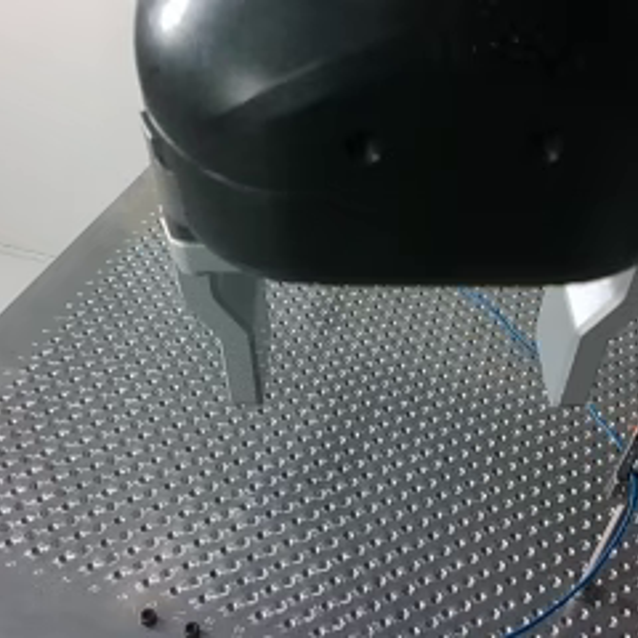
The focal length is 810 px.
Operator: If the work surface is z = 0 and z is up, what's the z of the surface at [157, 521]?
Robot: 0 millimeters
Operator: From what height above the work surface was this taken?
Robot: 483 millimeters
